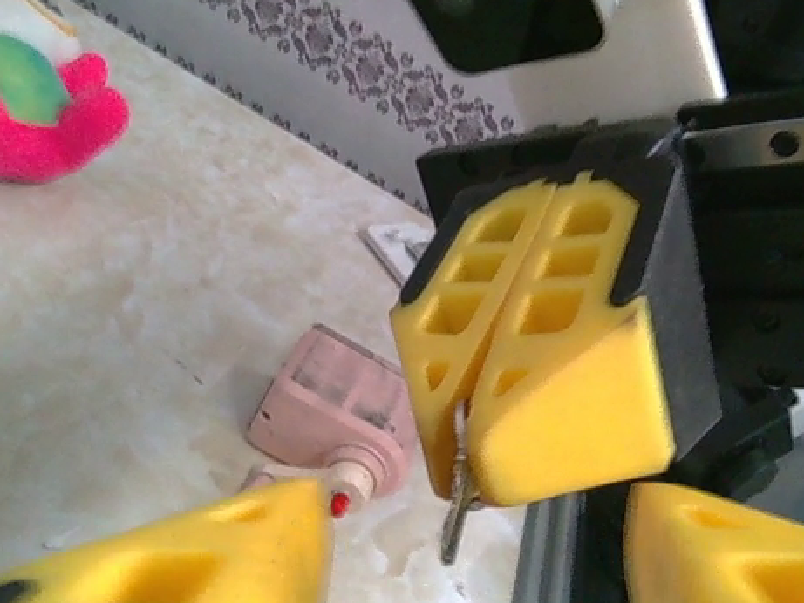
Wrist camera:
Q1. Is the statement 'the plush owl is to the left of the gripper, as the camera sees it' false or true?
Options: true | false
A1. true

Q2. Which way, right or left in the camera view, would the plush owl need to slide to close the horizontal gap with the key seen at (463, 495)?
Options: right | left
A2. right

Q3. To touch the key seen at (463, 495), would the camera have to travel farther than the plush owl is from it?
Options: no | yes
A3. no

